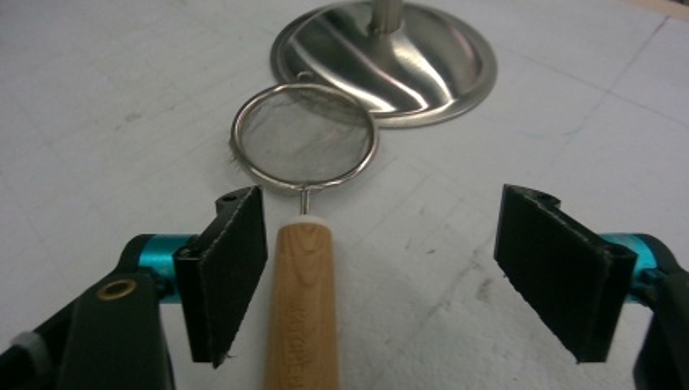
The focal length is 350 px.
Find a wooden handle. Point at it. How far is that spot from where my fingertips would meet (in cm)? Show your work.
Where the fingertips would meet: at (371, 222), depth ≈ 11.2 cm
Wooden handle: at (303, 342), depth ≈ 10.6 cm
Forward = object depth - fingertip depth = 10.6 - 11.2 = -0.6 cm
Right of the fingertips ≈ -2.1 cm
Down from the fingertips ≈ 3.6 cm
Total distance = sqrt(forward^2 + right^2 + down^2) = sqrt((-0.6)^2 + (-2.1)^2 + 3.6^2) = 4.2 cm
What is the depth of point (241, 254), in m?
0.082
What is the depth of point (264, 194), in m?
0.163
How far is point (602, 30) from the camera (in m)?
0.252
